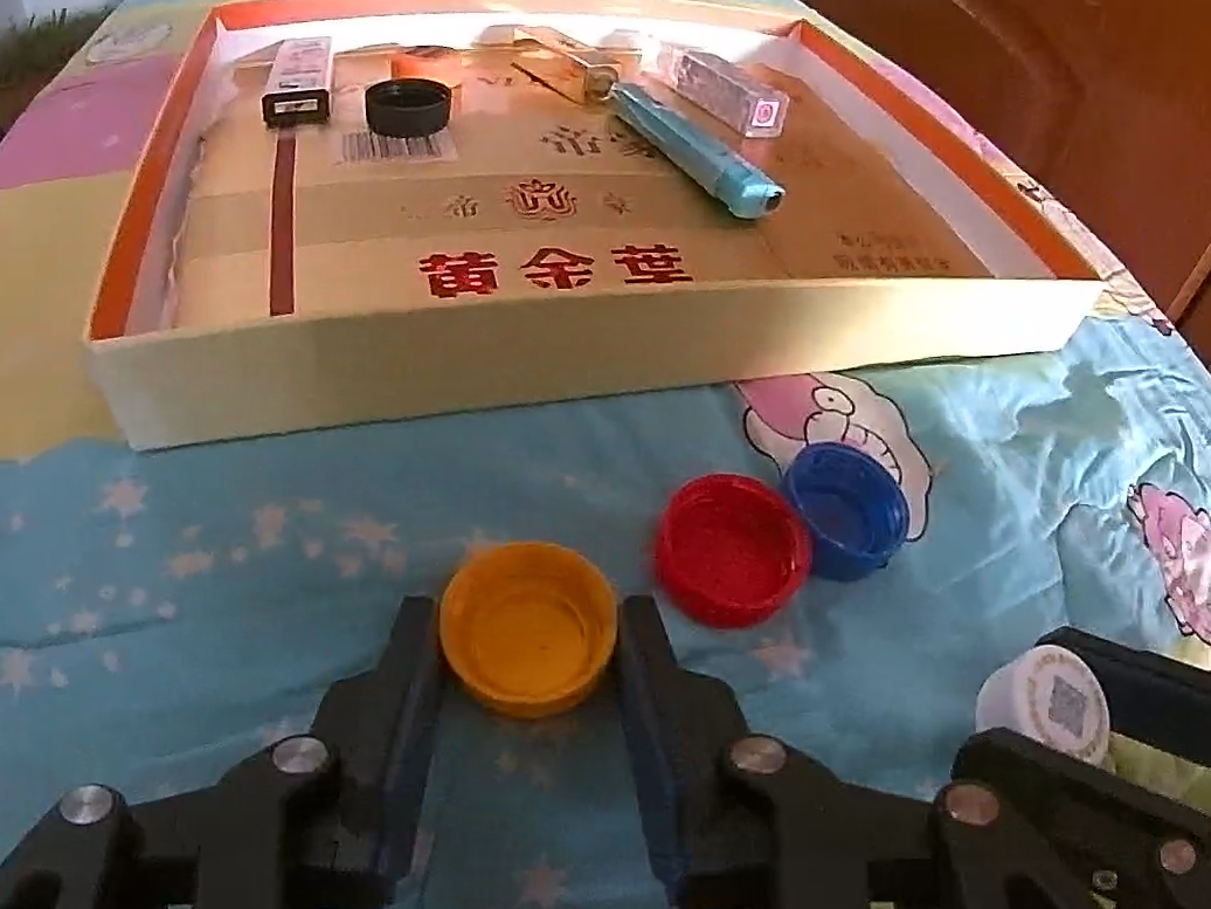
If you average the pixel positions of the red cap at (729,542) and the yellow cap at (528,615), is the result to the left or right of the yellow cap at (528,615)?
Right.
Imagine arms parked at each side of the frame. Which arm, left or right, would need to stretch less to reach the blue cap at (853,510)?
Right.
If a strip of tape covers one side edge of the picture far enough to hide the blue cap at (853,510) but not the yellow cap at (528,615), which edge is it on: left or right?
Right.
